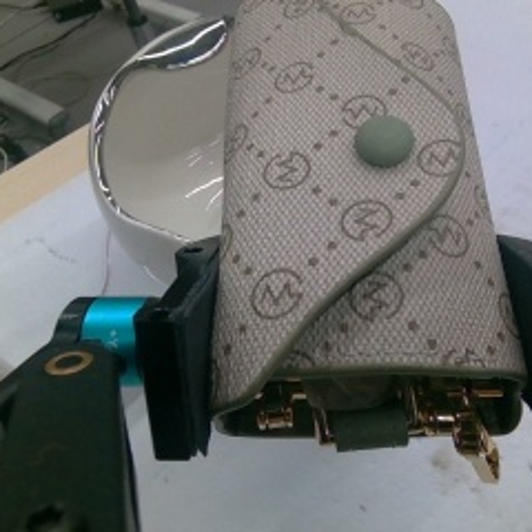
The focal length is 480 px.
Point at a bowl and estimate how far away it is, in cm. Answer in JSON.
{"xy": [156, 167], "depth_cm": 23.9}
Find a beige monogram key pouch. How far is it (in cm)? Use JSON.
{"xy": [355, 209], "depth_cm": 9.2}
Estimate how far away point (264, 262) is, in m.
0.09
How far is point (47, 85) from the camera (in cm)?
152.5
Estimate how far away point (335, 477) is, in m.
0.21
